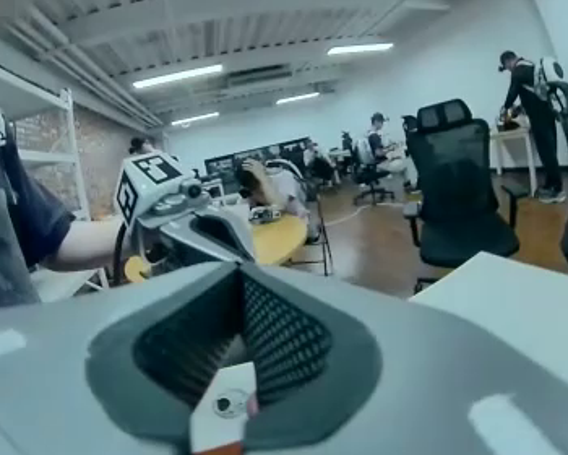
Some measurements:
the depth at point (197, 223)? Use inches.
~10.8 inches
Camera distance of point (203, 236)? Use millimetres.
~253 millimetres
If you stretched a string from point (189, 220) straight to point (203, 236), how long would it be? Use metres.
~0.034 metres
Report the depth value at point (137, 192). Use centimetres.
~24.0 centimetres
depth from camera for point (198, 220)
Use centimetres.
~27.6 centimetres
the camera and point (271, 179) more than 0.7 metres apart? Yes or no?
Yes
